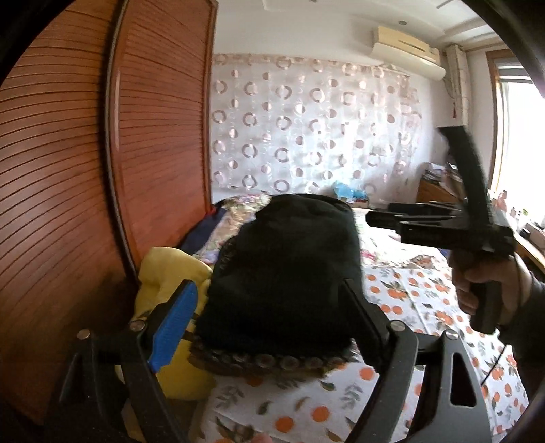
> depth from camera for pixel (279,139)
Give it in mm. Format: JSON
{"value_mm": 1789}
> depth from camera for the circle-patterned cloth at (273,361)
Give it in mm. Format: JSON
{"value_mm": 155}
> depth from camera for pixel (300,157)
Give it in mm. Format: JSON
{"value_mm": 1845}
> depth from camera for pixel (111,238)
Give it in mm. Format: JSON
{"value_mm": 469}
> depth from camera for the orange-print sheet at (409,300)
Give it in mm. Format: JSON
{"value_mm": 279}
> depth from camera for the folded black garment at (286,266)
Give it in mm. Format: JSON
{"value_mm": 204}
